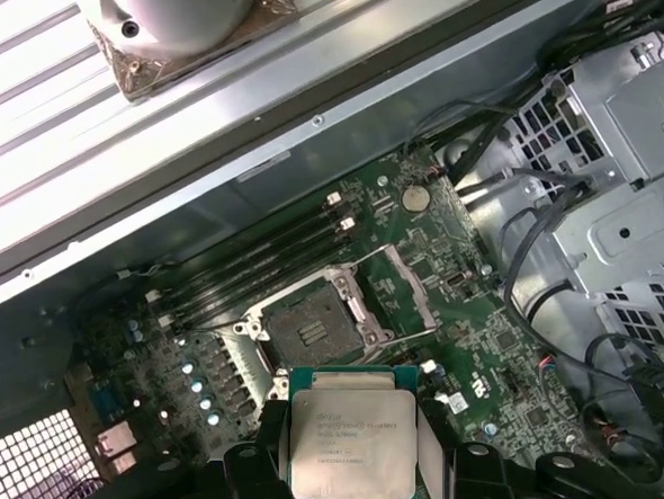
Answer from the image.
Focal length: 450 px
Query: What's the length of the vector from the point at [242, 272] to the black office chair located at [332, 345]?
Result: not found
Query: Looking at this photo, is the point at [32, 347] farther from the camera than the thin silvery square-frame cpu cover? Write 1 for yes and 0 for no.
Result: 0
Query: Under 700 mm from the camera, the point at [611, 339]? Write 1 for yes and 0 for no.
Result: 1
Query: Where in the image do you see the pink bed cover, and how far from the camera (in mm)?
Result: no pink bed cover in view
